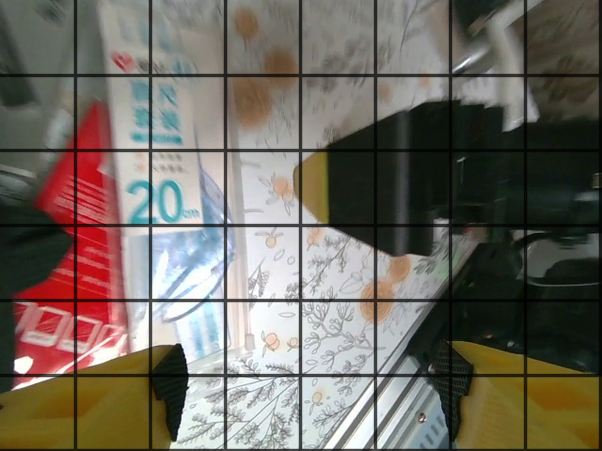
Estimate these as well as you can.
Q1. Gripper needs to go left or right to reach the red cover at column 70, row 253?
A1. left

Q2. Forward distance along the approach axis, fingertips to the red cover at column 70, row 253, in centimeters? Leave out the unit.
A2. 9.8

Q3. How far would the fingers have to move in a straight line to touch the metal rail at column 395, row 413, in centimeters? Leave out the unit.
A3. 30.2

